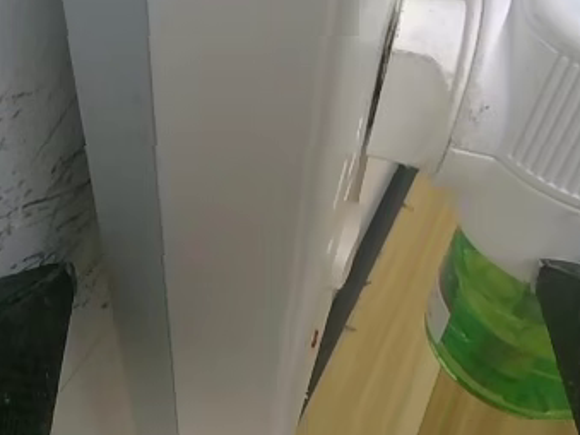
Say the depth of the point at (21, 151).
8.9 cm.
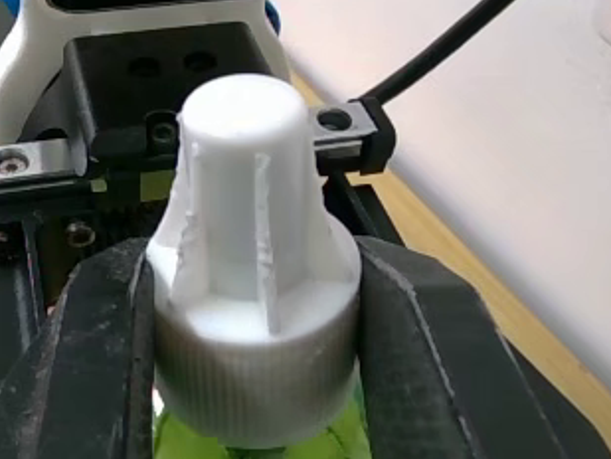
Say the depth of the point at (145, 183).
13.5 cm.
